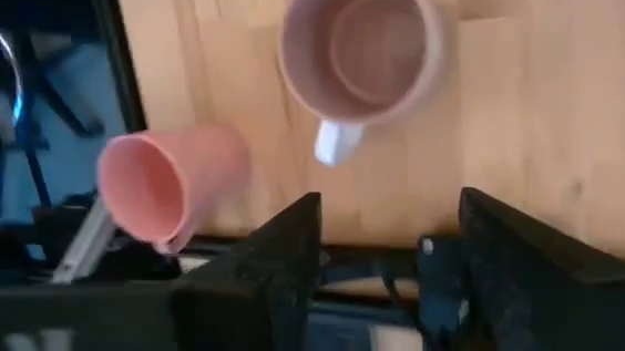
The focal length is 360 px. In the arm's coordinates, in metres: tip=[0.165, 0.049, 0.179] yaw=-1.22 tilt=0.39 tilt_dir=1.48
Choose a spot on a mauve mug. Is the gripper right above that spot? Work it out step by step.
Mauve mug: at (360, 47)
Where the gripper would land: (450, 133)
Gap right in the image ≈ -0.072 m
Gap up in the image ≈ 0.066 m
Image right, in the arm's axes = (cos(yaw), sin(yaw)) = (cos(-1.22), sin(-1.22)) = (0.344, -0.939)
Image up, in the arm's axes = (-sin(yaw), cos(yaw)) = (0.939, 0.344)
Move = gap right × image right + gap up × image up = -0.072 × (0.344, -0.939) + 0.066 × (0.939, 0.344) = (0.037, 0.090) m
Target = tip + move = (0.165, 0.049) + (0.037, 0.090) = (0.202, 0.139) m
Length of the move = √(0.037² + 0.090²) = 0.097 m
Lined up (within 0.02 m)? 0.097 ≥ 0.02, so no
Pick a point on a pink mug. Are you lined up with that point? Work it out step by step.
Pink mug: at (166, 184)
Where the gripper would land: (450, 133)
Gap right in the image ≈ -0.220 m
Gap up in the image ≈ -0.046 m
Image right, in the arm's axes = (cos(yaw), sin(yaw)) = (cos(-1.22), sin(-1.22)) = (0.344, -0.939)
Image up, in the arm's axes = (-sin(yaw), cos(yaw)) = (0.939, 0.344)
Move = gap right × image right + gap up × image up = -0.220 × (0.344, -0.939) + (-0.046) × (0.939, 0.344) = (-0.119, 0.191) m
Target = tip + move = (0.165, 0.049) + (-0.119, 0.191) = (0.046, 0.240) m
Length of the move = √((-0.119)² + 0.191²) = 0.225 m
Lined up (within 0.02 m)? 0.225 ≥ 0.02, so no
